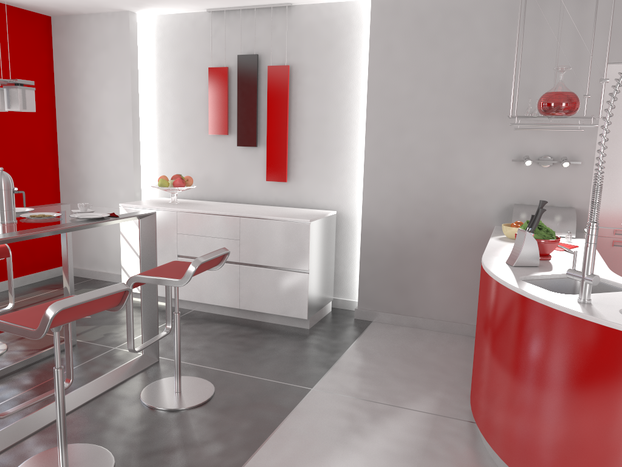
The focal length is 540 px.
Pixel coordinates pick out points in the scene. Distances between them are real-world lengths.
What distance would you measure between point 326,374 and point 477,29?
265 centimetres

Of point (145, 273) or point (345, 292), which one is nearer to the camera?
point (145, 273)

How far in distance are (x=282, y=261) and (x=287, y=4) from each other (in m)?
2.16

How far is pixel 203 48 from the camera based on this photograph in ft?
16.3

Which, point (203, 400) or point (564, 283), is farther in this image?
point (203, 400)

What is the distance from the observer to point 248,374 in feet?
11.2

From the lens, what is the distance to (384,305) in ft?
14.6

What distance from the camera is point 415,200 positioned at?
4.22 metres

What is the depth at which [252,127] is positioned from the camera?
4826 mm

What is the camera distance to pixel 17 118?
5053mm

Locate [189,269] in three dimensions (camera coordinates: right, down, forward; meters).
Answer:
(-0.62, 0.18, 2.75)

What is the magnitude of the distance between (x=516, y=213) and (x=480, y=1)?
1531 mm

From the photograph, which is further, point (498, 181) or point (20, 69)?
point (20, 69)

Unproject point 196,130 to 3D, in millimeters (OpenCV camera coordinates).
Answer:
(-1086, -977, 5111)

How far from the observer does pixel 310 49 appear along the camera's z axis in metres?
4.58

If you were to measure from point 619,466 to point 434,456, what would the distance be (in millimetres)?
889

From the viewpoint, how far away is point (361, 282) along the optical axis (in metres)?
4.49

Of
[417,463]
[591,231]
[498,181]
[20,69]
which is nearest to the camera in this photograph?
[591,231]

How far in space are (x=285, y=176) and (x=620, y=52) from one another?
267cm

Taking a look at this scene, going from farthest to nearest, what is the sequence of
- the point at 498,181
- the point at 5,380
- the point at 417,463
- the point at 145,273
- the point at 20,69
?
the point at 20,69 → the point at 498,181 → the point at 5,380 → the point at 145,273 → the point at 417,463

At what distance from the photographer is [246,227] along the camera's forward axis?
4285 millimetres

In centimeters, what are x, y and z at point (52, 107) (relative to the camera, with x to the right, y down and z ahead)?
(-259, -126, 540)

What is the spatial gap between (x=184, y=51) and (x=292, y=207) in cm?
179
